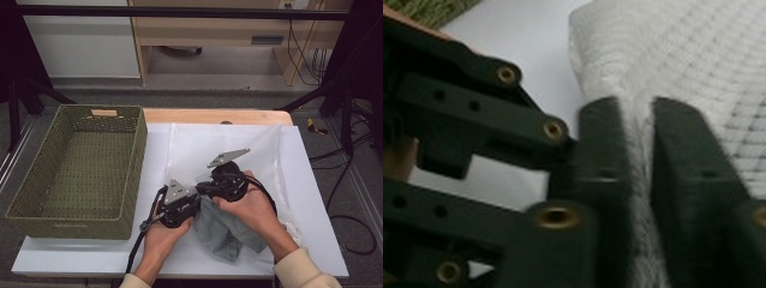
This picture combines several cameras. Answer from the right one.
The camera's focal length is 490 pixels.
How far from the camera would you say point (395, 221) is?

0.10 m.

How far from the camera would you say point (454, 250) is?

0.12 m.

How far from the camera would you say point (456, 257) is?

0.12 m.

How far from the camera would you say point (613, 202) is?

0.09 m.

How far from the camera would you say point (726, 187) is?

0.08 m.

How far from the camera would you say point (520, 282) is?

0.07 m.

